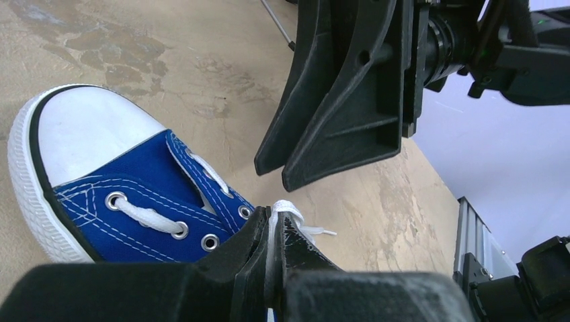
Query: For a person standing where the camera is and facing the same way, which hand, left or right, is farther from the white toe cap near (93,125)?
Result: right
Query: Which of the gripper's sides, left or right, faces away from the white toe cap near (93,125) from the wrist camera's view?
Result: right
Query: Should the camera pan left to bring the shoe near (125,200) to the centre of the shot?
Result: yes
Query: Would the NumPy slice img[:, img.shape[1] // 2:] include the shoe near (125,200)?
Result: no
